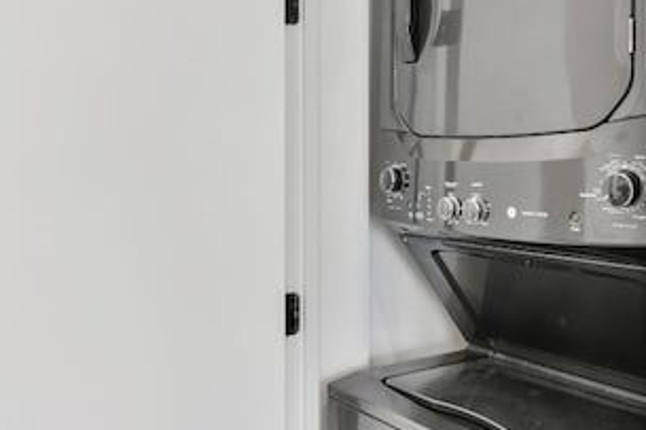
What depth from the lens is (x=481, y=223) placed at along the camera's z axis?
4.05ft

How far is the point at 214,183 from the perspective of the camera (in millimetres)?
1427

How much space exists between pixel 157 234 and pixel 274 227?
0.22 metres

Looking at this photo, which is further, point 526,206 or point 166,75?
point 166,75

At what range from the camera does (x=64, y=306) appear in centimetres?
136

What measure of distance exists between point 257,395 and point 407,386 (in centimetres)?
29

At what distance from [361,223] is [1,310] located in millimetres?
689

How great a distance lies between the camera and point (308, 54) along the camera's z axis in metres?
1.51

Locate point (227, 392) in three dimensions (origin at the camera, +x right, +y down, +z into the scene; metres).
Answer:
(-0.18, 0.33, 1.48)

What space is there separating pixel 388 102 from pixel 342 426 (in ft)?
2.05

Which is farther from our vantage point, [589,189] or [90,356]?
[90,356]

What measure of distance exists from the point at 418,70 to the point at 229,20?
1.21 ft

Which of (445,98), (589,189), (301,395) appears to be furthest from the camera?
(301,395)

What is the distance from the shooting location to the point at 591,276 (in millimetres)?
1220

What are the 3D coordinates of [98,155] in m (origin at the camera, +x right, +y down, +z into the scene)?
(-0.40, -0.11, 1.35)

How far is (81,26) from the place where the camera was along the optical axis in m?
1.32

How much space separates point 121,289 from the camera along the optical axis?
54.7 inches

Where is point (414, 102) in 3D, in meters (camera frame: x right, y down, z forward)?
(0.17, -0.21, 1.40)

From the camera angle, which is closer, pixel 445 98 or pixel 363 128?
pixel 445 98

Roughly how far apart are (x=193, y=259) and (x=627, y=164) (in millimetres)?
788

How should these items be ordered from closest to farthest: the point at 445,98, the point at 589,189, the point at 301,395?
the point at 589,189 < the point at 445,98 < the point at 301,395

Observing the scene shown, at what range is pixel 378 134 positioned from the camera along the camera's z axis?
1521 millimetres

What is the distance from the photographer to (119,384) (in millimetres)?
1406
